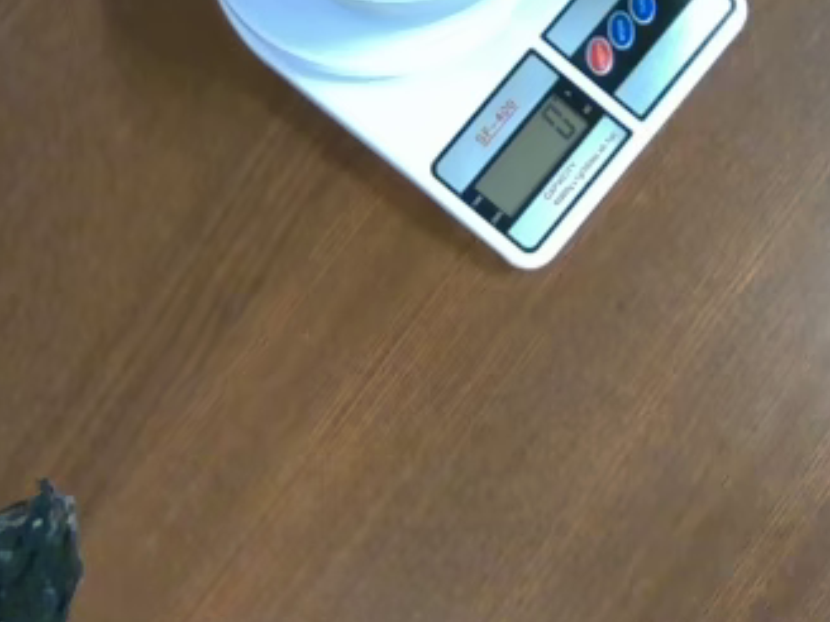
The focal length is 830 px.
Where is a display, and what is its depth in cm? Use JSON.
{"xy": [552, 132], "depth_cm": 34.2}
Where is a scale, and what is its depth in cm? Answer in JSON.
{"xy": [512, 97], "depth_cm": 34.1}
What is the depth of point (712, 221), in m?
0.352
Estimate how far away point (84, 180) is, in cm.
36.6
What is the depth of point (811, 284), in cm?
34.7
